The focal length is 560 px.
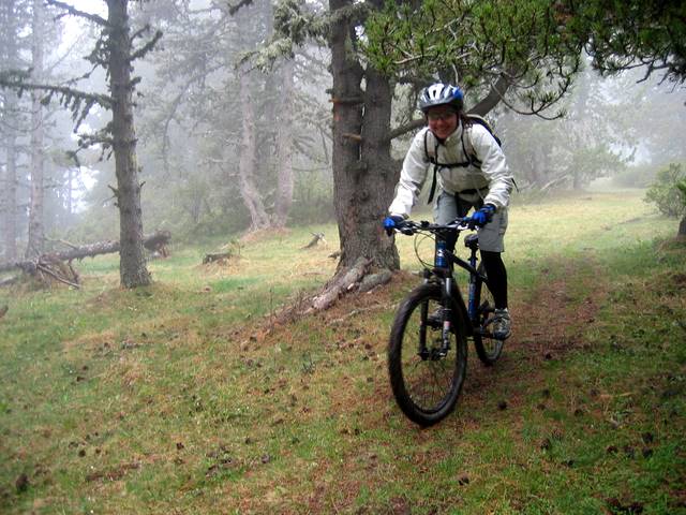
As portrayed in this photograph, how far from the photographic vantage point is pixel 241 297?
12.2 m

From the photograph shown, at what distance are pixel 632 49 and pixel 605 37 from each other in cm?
41

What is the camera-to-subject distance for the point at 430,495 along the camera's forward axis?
3.71 metres

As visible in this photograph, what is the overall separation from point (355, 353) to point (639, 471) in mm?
3862

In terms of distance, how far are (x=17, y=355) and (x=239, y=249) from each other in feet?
36.7

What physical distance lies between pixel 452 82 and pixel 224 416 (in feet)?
16.0

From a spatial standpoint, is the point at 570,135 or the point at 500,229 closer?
the point at 500,229

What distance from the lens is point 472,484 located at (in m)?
3.72

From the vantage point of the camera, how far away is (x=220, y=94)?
28078 mm

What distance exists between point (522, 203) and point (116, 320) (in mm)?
24502

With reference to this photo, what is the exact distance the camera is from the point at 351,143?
9906 mm

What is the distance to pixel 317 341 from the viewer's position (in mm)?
7758

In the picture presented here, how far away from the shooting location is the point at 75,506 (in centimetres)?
452

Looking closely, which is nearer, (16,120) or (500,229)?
(500,229)

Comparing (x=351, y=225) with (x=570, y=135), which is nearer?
(x=351, y=225)

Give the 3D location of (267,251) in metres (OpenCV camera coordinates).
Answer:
(-2.83, -0.22, 21.02)

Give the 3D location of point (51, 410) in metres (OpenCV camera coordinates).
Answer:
(-3.56, 1.87, 6.86)

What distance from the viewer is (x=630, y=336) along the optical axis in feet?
20.3

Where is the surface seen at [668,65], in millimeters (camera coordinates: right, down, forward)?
(3214, -1890, 5535)

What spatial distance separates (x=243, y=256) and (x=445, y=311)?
15.6m

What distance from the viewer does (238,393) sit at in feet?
20.8

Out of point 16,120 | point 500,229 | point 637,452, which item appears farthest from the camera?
point 16,120

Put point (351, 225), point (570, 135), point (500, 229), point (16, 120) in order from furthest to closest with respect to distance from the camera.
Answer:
point (570, 135) → point (16, 120) → point (351, 225) → point (500, 229)
